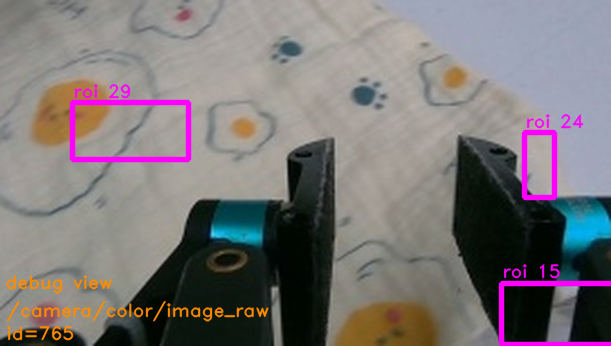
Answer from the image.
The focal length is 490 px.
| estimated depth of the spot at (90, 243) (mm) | 188 |
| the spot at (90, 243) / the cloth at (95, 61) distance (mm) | 98 |
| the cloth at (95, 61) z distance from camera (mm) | 242 |
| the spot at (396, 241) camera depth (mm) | 169 |
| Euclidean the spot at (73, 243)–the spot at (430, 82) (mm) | 155 |
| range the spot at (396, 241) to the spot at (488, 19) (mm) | 121 |
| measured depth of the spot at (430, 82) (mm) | 205 |
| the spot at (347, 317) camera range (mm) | 158 |
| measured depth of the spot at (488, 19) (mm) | 220 |
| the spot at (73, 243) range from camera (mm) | 189 |
